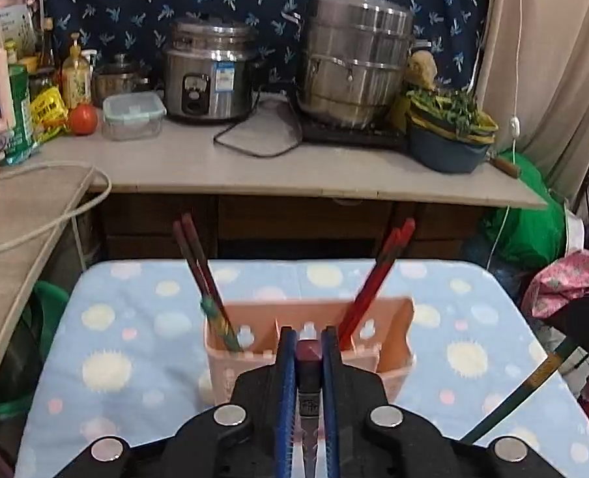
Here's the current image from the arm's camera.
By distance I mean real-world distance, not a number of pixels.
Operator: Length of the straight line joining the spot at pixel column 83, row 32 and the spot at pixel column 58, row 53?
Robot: Best guess: 0.171 metres.
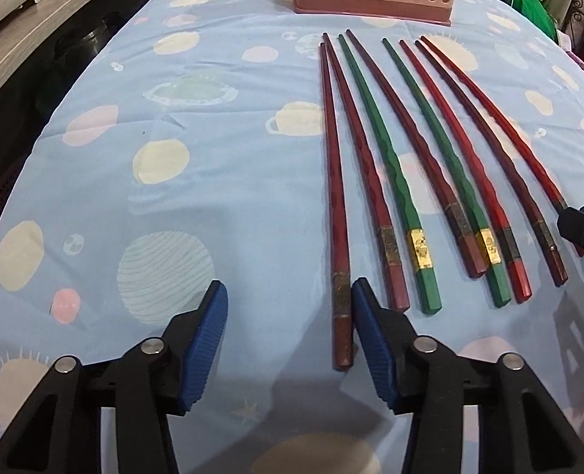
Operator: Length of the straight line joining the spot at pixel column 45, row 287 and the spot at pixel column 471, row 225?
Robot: Best guess: 0.229 metres.
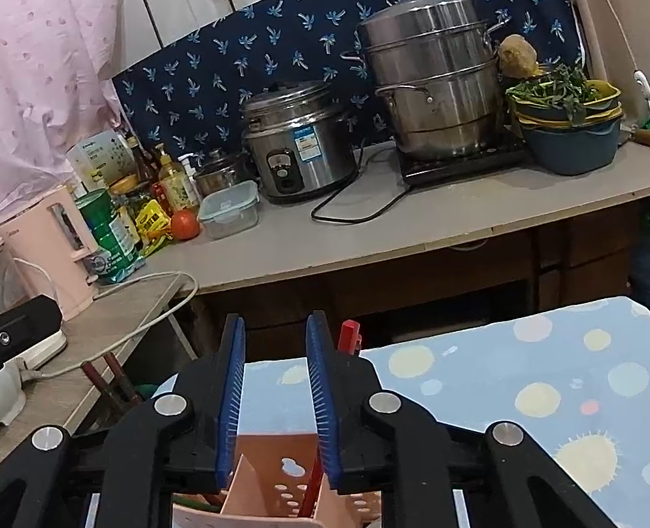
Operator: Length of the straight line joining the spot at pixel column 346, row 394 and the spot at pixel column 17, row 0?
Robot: Best guess: 1.274 metres.
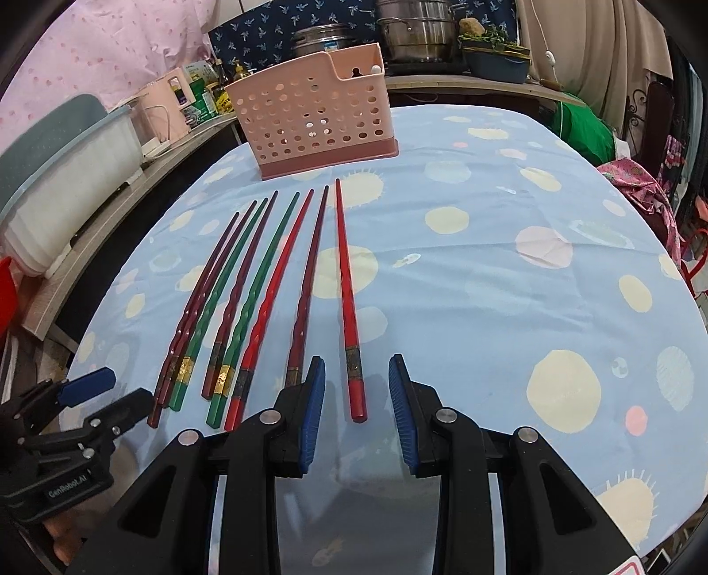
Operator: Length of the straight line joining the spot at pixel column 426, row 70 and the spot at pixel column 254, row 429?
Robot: Best guess: 1.034 metres.
